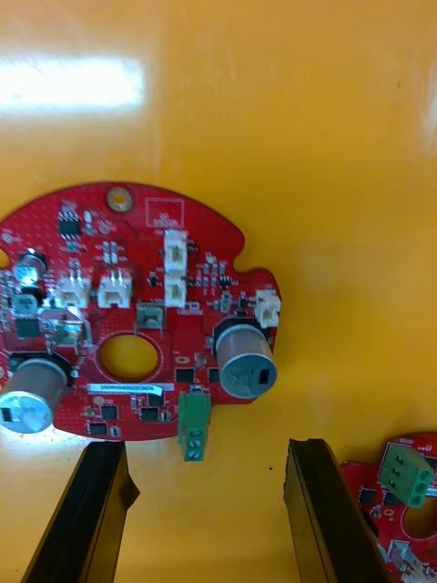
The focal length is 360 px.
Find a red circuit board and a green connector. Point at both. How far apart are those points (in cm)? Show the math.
Red circuit board: pixel (138, 240), depth ≈ 9.5 cm
Green connector: pixel (404, 472), depth ≈ 13.0 cm
Difference in the image plane ≈ 12.1 cm
Depth difference = 13.0 − 9.5 = 3.5 cm
Total distance = √(difference in the image plane² + depth difference²) = √(12.1² + 3.5²) = 12.6 cm
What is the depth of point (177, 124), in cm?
9.9
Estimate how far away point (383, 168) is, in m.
0.108
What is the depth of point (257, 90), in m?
0.099
